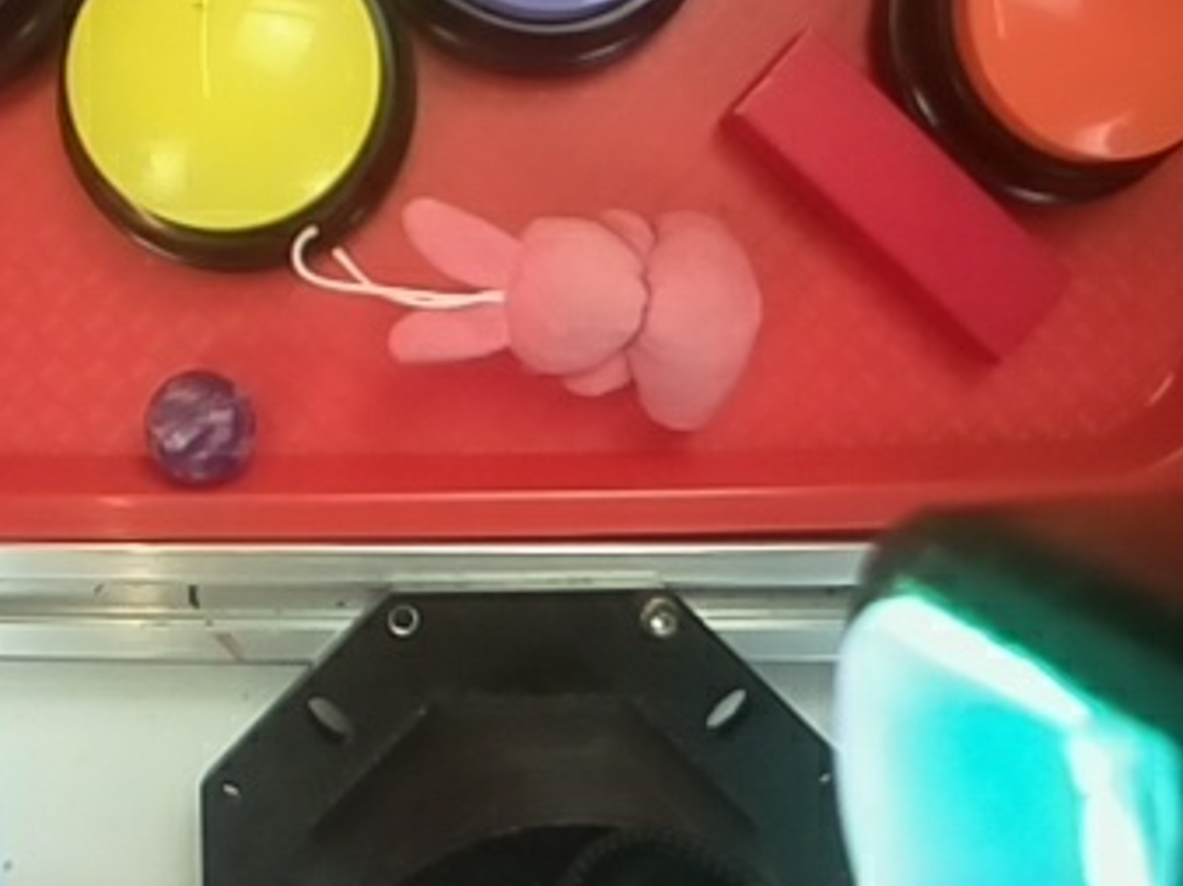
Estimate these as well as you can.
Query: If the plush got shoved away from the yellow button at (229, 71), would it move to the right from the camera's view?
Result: yes
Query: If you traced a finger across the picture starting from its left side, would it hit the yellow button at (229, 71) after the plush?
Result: no
